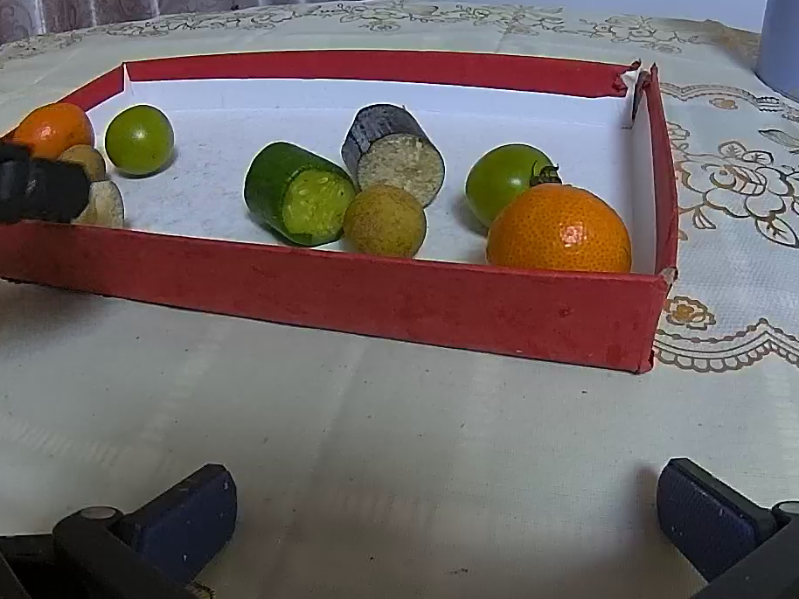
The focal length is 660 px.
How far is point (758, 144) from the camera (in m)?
0.33
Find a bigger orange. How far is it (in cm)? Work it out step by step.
Pixel: (548, 227)
Edge pixels: (493, 222), (626, 229)
Apparent size = √((626 - 493)² + (229 - 222)²) = 133 px
Real size ≈ 3.9 cm
Distance = focal length × real size / apparent size = 660 × 3.9 / 133 = 19.4 cm
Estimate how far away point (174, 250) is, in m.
0.19
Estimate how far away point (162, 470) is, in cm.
16.1
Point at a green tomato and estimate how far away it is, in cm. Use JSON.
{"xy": [140, 133], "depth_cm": 27.9}
